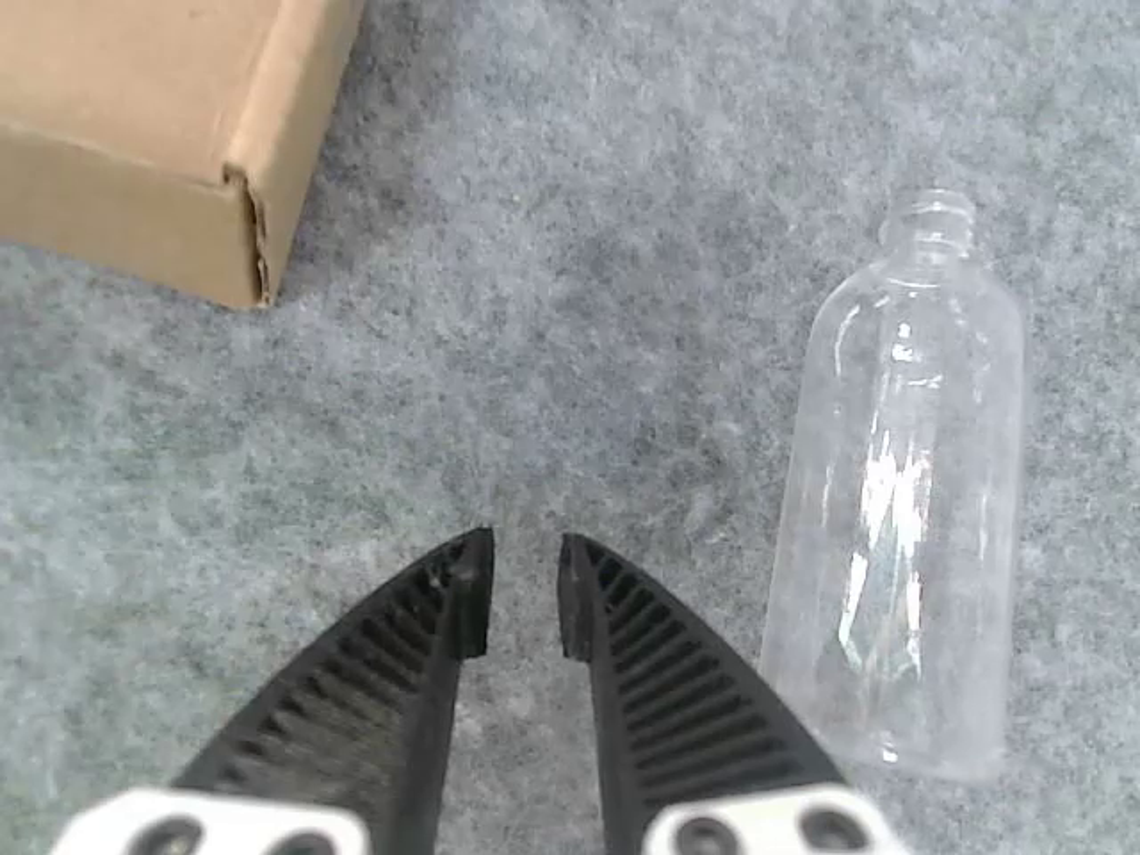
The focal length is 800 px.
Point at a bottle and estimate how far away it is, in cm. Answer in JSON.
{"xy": [884, 649], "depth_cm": 17.0}
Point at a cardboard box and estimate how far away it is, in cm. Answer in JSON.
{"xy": [164, 123], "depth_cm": 10.0}
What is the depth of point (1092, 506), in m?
0.20
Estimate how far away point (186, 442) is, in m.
0.14
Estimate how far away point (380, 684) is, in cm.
9.3
